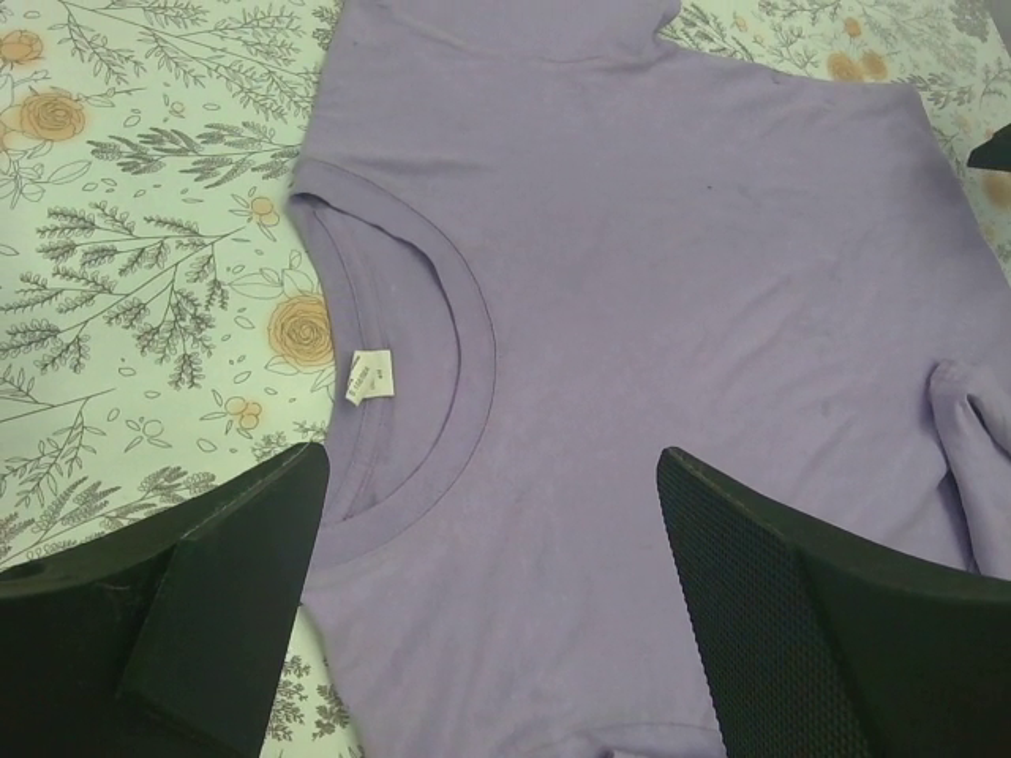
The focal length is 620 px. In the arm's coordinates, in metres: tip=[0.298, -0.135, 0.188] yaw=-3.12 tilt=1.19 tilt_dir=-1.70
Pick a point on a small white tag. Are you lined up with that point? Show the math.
Small white tag: pixel (370, 379)
Spot straight below the gripper: (370, 513)
Error right in the image ≈ -0.005 m
Error up in the image ≈ 0.066 m
Image right, in the arm's axes = (cos(yaw), sin(yaw)) = (cos(-3.12), sin(-3.12)) = (-1.000, -0.022)
Image up, in the arm's axes = (-sin(yaw), cos(yaw)) = (0.022, -1.000)
Move = error right × image right + error up × image up = -0.005 × (-1.000, -0.022) + 0.066 × (0.022, -1.000) = (0.006, -0.066) m
New position = tip + move = (0.298, -0.135) + (0.006, -0.066) = (0.304, -0.201) m
Length of the move = √(0.006² + (-0.066)²) = 0.066 m
Lined up (within 0.02 m)? 0.066 ≥ 0.02, so no
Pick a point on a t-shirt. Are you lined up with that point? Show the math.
T-shirt: pixel (620, 245)
Spot straight below the gripper: (370, 513)
Error right in the image ≈ 0.147 m
Error up in the image ≈ 0.171 m
Image right, in the arm's axes = (cos(yaw), sin(yaw)) = (cos(-3.12), sin(-3.12)) = (-1.000, -0.022)
Image up, in the arm's axes = (-sin(yaw), cos(yaw)) = (0.022, -1.000)
Move = error right × image right + error up × image up = 0.147 × (-1.000, -0.022) + 0.171 × (0.022, -1.000) = (-0.143, -0.174) m
New position = tip + move = (0.298, -0.135) + (-0.143, -0.174) = (0.155, -0.309) m
Length of the move = √((-0.143)² + (-0.174)²) = 0.225 m
Lined up (within 0.02 m)? 0.225 ≥ 0.02, so no
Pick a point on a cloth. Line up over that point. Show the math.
Cloth: pixel (970, 401)
Spot straight below the gripper: (370, 513)
Error right in the image ≈ 0.407 m
Error up in the image ≈ 0.085 m
Image right, in the arm's axes = (cos(yaw), sin(yaw)) = (cos(-3.12), sin(-3.12)) = (-1.000, -0.022)
Image up, in the arm's axes = (-sin(yaw), cos(yaw)) = (0.022, -1.000)
Move = error right × image right + error up × image up = 0.407 × (-1.000, -0.022) + 0.085 × (0.022, -1.000) = (-0.405, -0.094) m
New position = tip + move = (0.298, -0.135) + (-0.405, -0.094) = (-0.107, -0.229) m
Length of the move = √((-0.405)² + (-0.094)²) = 0.416 m
Lined up before moving (within 0.02 m)? 0.416 ≥ 0.02, so no
